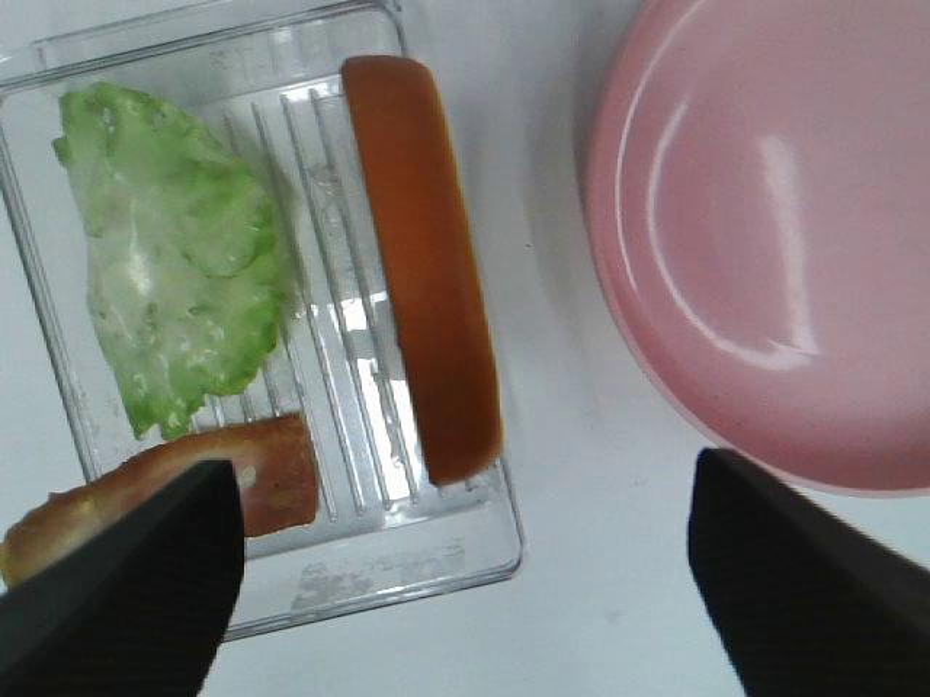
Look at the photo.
claw alignment to the pink plate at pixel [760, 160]: Right by 0.113 m, then up by 0.032 m
the pink plate axial distance ahead of gripper: 0.167 m
